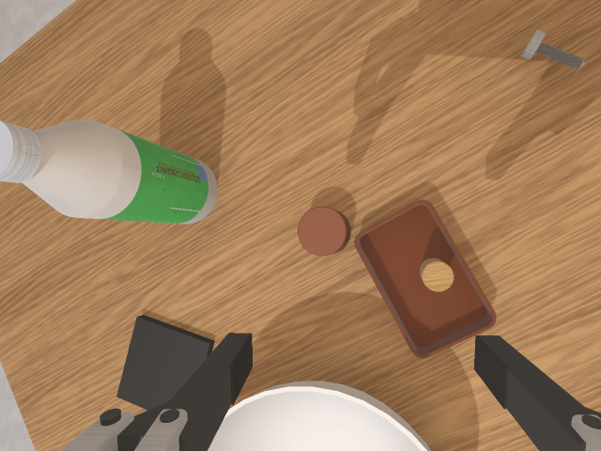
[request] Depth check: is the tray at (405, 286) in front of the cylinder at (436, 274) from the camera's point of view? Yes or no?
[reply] no
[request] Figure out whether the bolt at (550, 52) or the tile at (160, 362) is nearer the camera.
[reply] the bolt
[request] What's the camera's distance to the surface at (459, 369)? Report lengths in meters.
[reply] ~0.255m
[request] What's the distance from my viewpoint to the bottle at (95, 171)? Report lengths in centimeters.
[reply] ~21.0cm
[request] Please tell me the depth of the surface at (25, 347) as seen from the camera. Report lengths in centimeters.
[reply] ~38.2cm
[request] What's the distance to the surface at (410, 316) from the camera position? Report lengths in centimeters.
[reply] ~26.4cm
